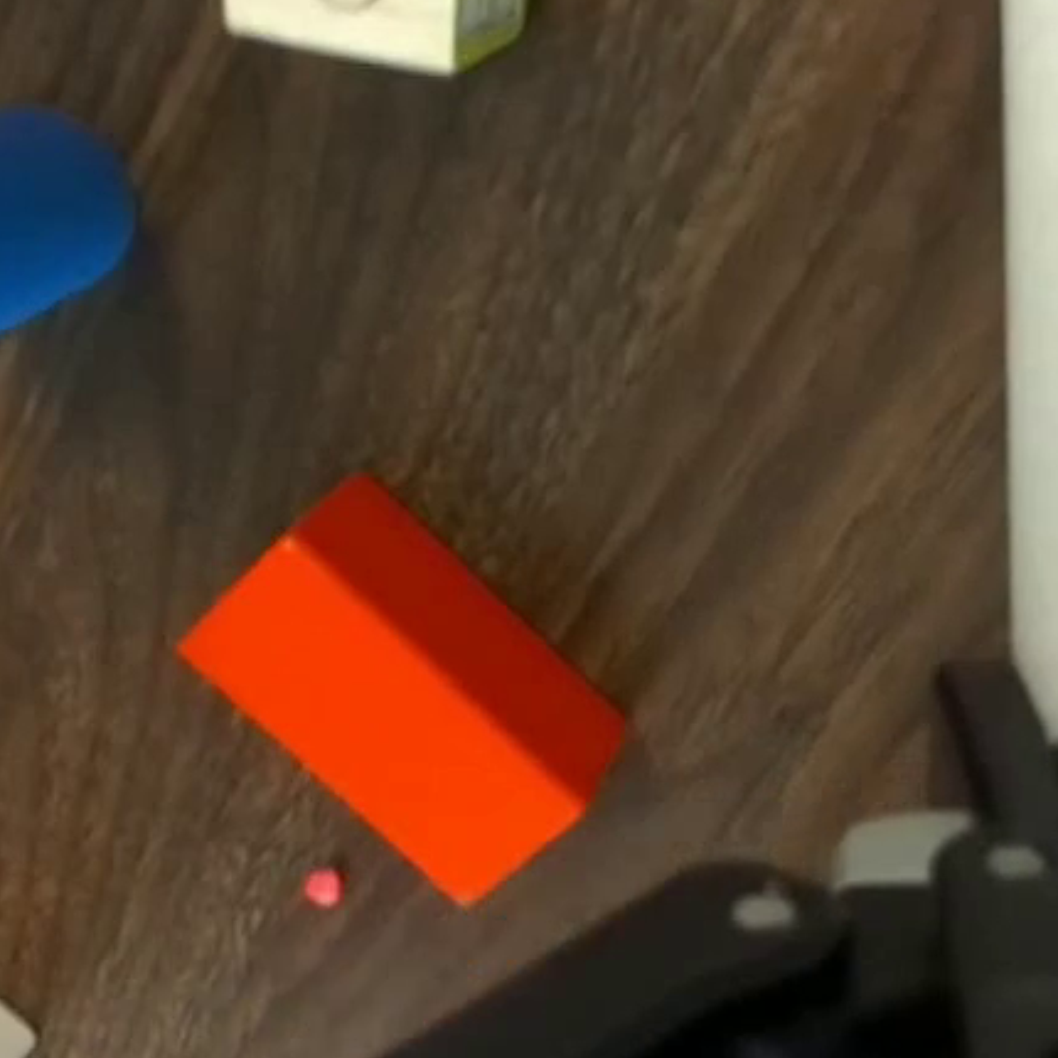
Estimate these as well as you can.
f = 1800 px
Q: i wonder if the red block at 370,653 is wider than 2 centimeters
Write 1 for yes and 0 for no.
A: 1
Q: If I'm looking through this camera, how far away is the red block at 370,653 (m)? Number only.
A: 0.263
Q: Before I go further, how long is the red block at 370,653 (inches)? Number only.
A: 2.3
